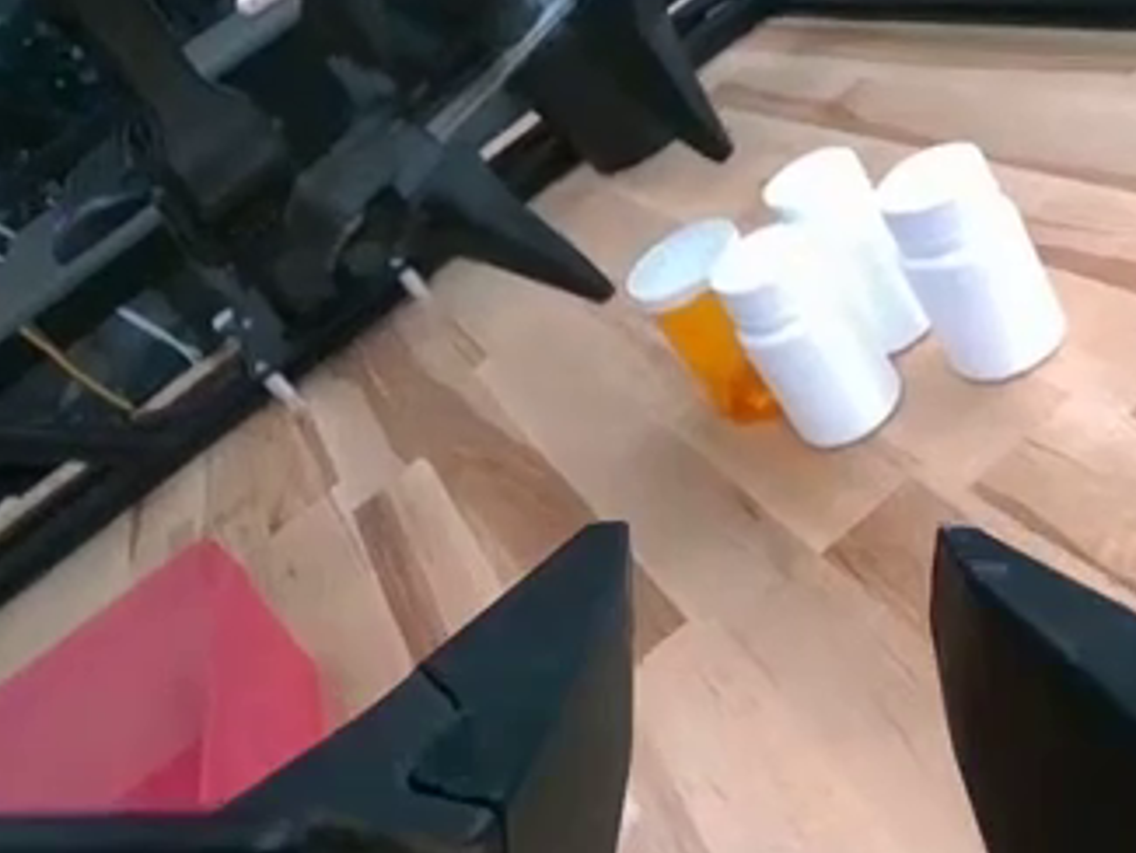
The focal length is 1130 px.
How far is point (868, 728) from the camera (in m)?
0.298
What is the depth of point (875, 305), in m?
0.392
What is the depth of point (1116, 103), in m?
0.470
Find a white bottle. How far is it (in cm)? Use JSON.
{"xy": [816, 354], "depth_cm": 37.0}
